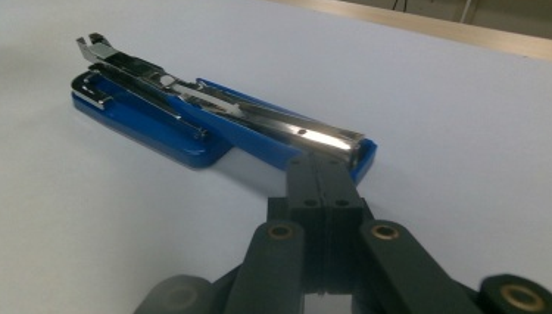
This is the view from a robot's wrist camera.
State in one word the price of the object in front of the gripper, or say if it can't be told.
Unknown
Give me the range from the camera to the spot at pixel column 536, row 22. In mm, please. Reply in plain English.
1109 millimeters or so.
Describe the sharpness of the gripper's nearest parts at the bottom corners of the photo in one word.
Blurry
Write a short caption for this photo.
Robot gripper at an open blue stapler
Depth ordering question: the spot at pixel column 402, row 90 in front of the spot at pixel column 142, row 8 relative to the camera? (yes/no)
Yes
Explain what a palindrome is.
A palindrome is a word or phrase that reads the same forwards and backwards.
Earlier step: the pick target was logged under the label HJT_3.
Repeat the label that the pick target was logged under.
The pick target was logged under the label HJT_3.
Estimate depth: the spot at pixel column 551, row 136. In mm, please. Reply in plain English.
Around 188 millimeters.
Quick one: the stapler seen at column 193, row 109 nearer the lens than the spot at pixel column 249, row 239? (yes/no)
No
